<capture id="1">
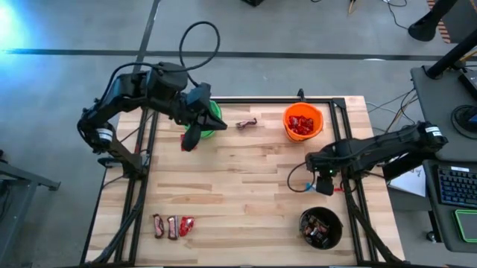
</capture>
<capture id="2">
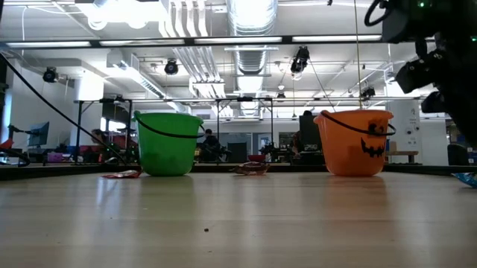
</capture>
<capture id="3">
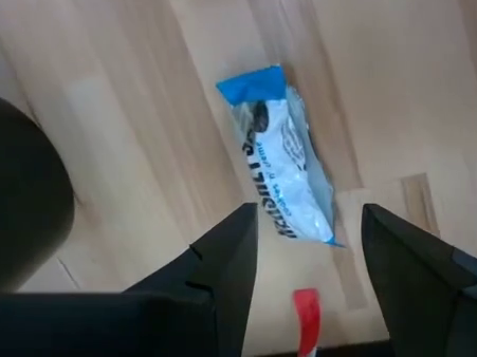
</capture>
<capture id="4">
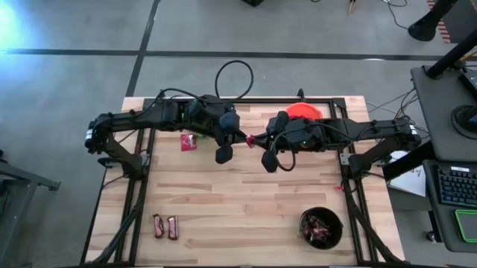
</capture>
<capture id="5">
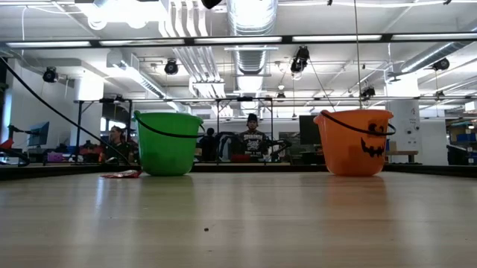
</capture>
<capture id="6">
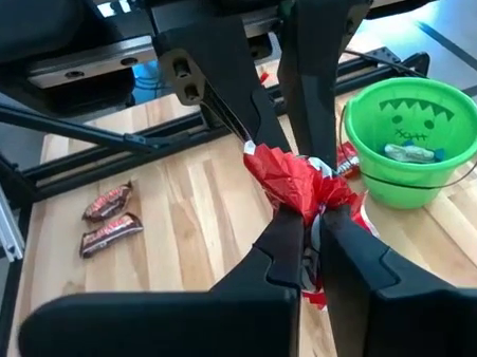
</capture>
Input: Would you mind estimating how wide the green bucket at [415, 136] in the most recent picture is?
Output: 16.9 centimeters
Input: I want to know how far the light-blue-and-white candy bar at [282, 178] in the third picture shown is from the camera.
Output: 14.8 centimeters.
